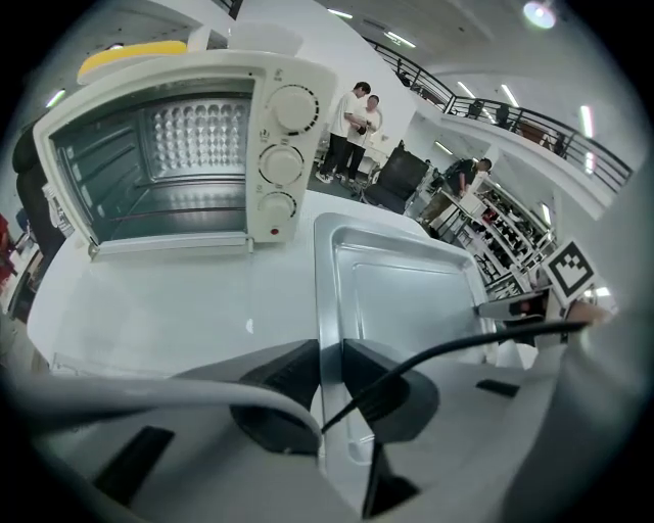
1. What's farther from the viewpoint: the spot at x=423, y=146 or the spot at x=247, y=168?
the spot at x=423, y=146
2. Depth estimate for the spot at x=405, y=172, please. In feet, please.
5.1ft
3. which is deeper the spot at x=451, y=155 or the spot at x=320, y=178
the spot at x=451, y=155
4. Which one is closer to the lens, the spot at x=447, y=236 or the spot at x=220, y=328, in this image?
the spot at x=220, y=328
